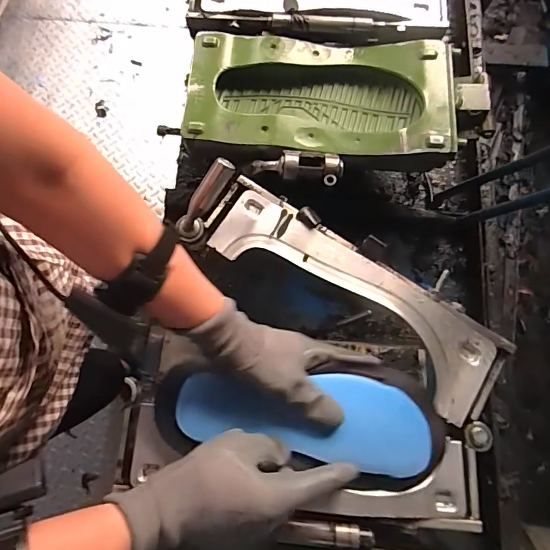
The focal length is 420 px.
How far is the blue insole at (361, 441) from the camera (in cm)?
41.8
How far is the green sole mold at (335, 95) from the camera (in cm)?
56.6
